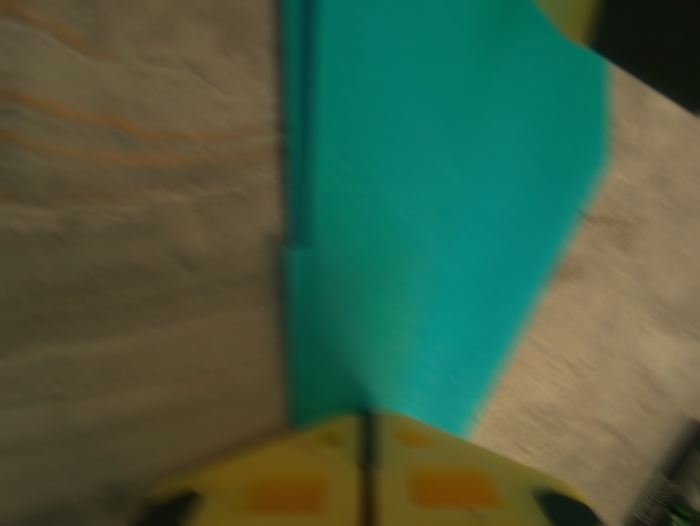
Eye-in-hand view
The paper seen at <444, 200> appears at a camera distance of 9.1 cm.
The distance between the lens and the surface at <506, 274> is 11.3 cm.
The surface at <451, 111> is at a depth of 8.6 cm.
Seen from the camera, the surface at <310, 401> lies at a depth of 8.3 cm.
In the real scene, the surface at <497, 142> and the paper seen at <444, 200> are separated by 1.7 cm, point to point.
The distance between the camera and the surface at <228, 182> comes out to 6.5 cm.
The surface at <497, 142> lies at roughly 9.6 cm from the camera.
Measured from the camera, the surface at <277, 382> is 8.0 cm away.
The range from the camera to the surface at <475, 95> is 8.9 cm.
